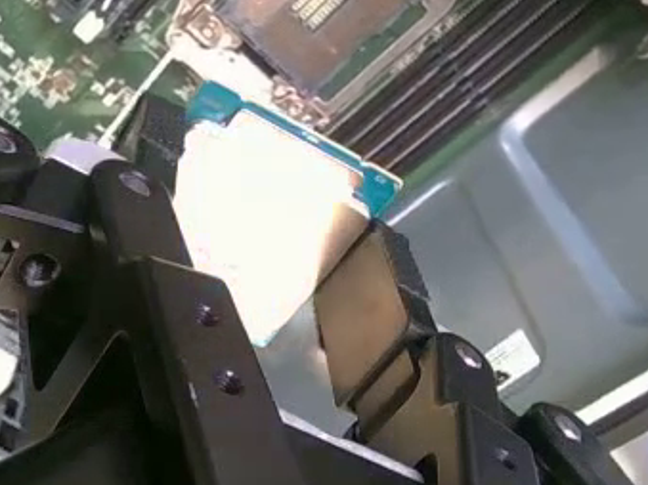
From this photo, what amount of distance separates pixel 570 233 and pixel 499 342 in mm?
45

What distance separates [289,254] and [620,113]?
0.178m

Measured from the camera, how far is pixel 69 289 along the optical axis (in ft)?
0.339

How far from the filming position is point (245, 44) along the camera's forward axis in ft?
0.928

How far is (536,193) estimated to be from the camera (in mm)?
284

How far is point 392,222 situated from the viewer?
1.090 feet

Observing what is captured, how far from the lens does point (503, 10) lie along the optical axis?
0.955 ft

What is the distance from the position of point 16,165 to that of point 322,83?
209mm

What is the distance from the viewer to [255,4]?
0.899 ft

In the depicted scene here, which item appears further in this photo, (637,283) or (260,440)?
(637,283)

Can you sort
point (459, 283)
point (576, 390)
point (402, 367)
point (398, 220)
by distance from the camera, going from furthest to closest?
point (398, 220)
point (459, 283)
point (576, 390)
point (402, 367)

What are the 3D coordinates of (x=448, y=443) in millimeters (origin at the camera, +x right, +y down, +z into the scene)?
(16, 26, 100)

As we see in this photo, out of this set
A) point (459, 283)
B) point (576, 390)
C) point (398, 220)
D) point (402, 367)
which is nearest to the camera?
point (402, 367)

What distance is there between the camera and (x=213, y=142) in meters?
0.137

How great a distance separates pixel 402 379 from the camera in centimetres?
12.7

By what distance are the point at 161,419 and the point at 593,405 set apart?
15.7 centimetres

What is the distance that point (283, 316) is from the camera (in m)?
0.161

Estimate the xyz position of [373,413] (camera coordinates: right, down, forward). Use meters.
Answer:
(0.008, 0.029, 0.129)

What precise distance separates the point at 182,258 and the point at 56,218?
0.019 m

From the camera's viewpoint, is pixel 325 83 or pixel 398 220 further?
pixel 398 220

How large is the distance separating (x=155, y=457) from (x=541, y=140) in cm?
25.7

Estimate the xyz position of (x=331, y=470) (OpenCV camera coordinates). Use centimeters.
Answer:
(0.1, 2.6, 8.7)

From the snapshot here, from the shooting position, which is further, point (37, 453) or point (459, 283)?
point (459, 283)
